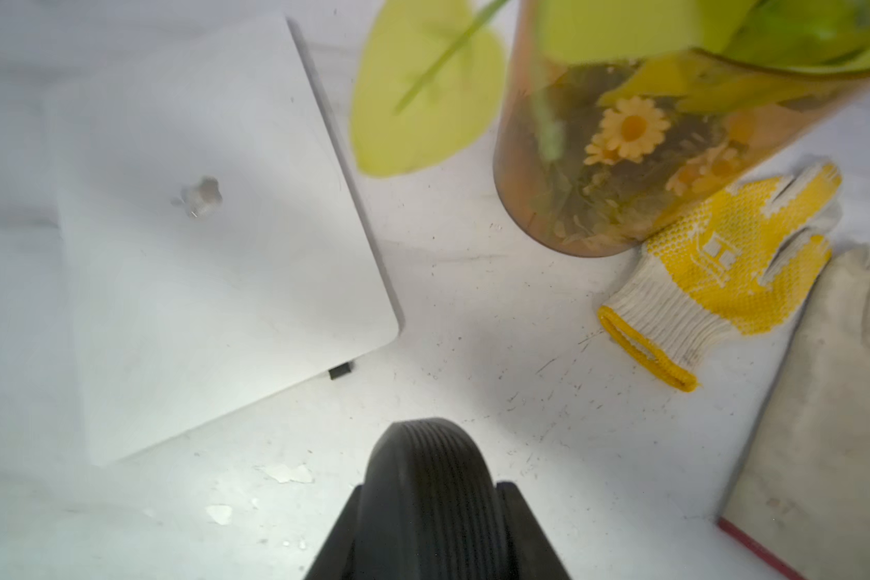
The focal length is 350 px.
Counting the thin white laptop at (x=226, y=284) and the pale glove at (x=727, y=271), how many lie further left in the image than the pale glove at (x=727, y=271): none or one?
One
Packing a shelf left to right in the order shown in the photo, does the thin white laptop at (x=226, y=284) go in after or before the pale glove at (x=727, y=271)?
Before
